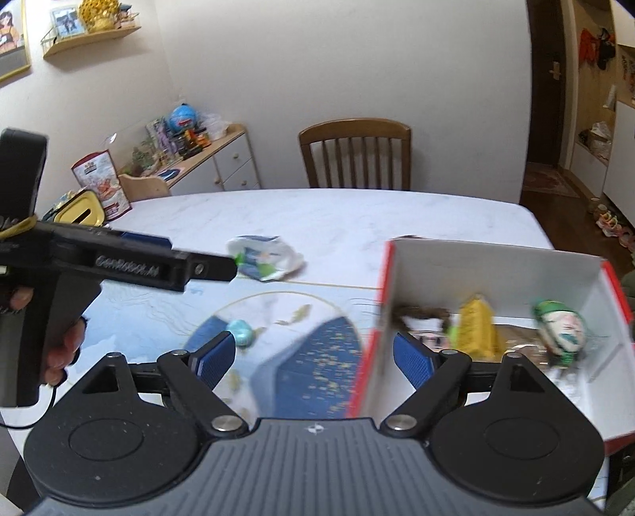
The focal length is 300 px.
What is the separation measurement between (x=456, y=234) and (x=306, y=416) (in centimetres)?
37.9

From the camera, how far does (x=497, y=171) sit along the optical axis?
43.14 inches

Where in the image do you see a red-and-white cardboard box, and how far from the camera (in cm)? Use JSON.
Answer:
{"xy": [493, 270], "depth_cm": 29.1}

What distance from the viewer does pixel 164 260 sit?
0.496ft

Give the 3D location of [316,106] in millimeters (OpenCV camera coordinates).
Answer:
(11, -676, 1144)

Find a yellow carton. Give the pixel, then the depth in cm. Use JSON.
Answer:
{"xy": [478, 330], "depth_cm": 27.6}

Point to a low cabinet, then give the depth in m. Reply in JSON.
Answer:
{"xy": [214, 158], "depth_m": 1.073}

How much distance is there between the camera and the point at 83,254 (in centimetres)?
11.7

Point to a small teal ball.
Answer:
(241,332)

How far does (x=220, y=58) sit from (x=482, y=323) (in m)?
1.405

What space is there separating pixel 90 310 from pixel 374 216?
23.66 inches

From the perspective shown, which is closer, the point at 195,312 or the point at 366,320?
the point at 366,320

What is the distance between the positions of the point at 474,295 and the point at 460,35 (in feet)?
3.565

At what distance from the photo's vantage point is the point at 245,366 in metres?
0.342

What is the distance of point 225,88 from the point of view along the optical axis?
1160 millimetres

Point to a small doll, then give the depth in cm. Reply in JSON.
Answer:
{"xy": [422, 324], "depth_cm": 34.3}

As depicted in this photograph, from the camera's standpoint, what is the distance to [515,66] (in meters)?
0.771

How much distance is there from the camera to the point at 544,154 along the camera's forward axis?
212.9 centimetres

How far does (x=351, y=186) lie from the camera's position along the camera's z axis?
124.3 centimetres

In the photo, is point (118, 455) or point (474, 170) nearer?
point (118, 455)

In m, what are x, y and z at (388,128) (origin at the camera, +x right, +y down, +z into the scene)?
(0.279, -0.516, 1.015)

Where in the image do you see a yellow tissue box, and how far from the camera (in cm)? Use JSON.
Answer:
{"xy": [79, 206], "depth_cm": 67.5}

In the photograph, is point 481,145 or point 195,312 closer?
point 195,312
